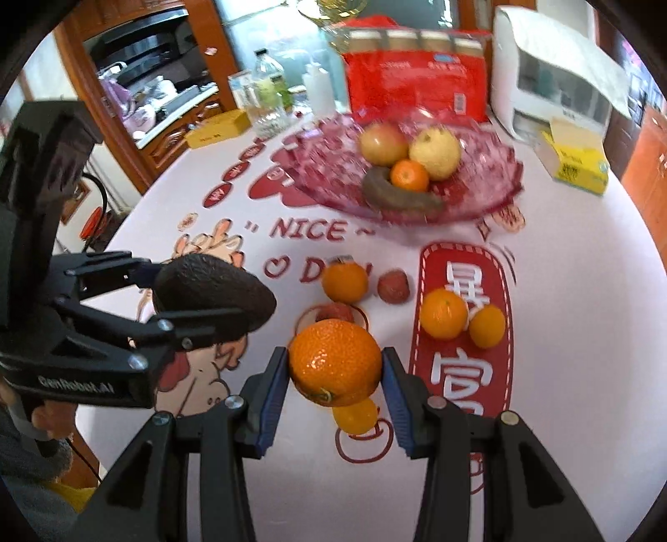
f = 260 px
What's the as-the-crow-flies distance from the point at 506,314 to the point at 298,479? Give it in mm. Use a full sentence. A straight line from the point at 506,314 to the point at 298,479 would be 232 mm long.
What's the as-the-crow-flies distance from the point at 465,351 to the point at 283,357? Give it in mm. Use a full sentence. A straight line from the point at 465,351 to the point at 283,357 would be 158 mm long.
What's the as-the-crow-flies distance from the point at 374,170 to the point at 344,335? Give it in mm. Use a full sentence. A straight line from the point at 374,170 to the point at 344,335 would be 247 mm long.
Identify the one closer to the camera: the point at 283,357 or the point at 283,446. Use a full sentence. Comparing how far the point at 283,357 and the point at 283,446 are from the camera, the nearer is the point at 283,357.
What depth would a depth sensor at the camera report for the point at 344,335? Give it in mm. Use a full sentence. Relative to the camera, the point at 344,335 sits at a depth of 105 mm.
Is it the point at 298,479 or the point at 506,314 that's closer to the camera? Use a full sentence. Comparing the point at 298,479 and the point at 506,314, the smaller distance from the camera belongs to the point at 298,479.
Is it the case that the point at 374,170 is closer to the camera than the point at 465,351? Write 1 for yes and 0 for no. 0
